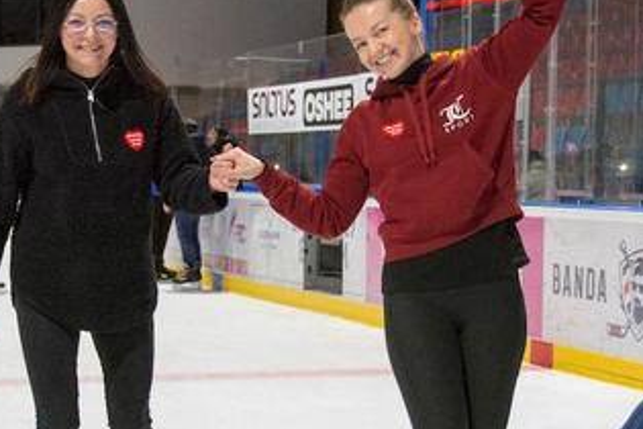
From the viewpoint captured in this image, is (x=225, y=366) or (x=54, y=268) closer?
(x=54, y=268)

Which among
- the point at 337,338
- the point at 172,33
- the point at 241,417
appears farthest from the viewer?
the point at 172,33

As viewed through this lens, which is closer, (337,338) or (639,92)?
(639,92)

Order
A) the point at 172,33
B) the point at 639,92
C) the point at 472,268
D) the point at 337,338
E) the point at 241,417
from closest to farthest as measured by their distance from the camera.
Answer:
the point at 472,268 → the point at 241,417 → the point at 639,92 → the point at 337,338 → the point at 172,33

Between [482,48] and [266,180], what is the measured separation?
1.59 ft

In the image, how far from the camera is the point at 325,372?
6.70m

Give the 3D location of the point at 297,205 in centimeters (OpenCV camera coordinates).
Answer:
(-5, -2, 255)

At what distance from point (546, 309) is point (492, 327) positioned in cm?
488

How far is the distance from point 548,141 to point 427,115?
525cm

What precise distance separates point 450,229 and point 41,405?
98cm

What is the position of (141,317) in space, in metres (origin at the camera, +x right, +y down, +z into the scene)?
(-0.39, 0.22, 2.81)

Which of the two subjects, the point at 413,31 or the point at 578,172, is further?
the point at 578,172

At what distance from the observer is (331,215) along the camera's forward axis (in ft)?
8.42

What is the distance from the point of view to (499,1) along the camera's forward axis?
7954 mm

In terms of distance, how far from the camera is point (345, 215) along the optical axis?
2581 mm

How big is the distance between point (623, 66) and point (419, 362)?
15.6 ft

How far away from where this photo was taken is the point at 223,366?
6.82 m

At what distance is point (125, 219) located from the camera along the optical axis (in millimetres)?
2766

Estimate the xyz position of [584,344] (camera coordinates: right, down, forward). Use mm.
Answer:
(1364, 673, 6818)

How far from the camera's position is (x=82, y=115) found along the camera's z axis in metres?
2.73

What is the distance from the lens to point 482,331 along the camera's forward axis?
238 centimetres

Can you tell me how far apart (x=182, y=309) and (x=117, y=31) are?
23.3 feet

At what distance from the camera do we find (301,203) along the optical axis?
2.55 m
